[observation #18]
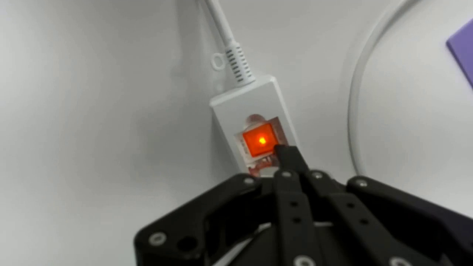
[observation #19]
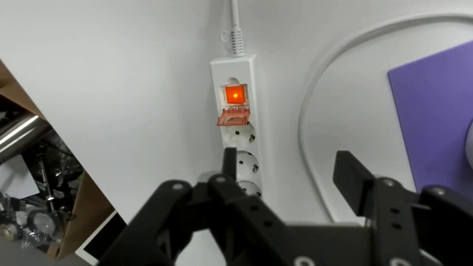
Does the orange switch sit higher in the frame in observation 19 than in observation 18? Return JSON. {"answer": "yes"}
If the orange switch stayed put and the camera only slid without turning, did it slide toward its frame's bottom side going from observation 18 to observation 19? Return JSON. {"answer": "yes"}
